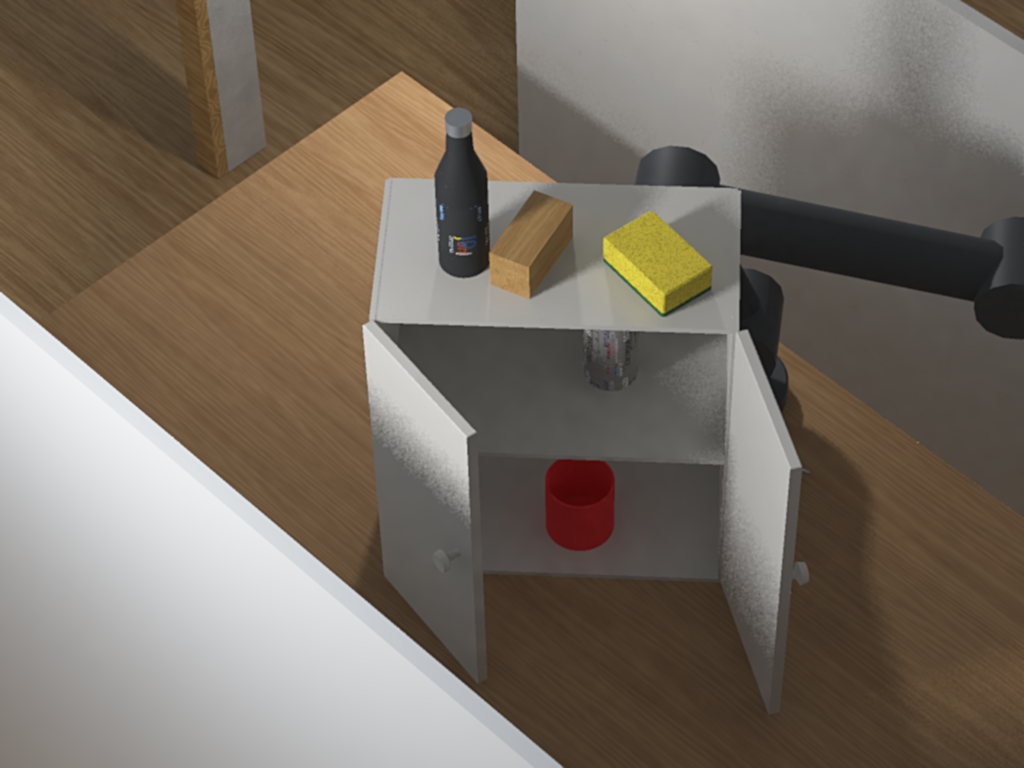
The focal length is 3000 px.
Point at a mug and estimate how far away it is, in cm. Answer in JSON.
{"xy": [579, 503], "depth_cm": 382.5}
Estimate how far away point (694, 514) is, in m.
3.815
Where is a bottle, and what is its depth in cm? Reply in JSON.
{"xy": [462, 201], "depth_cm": 334.1}
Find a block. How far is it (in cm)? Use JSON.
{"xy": [531, 244], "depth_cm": 339.8}
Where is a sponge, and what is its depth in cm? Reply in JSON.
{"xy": [657, 263], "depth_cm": 339.6}
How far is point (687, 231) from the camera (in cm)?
348.1
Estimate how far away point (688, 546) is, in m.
3.783
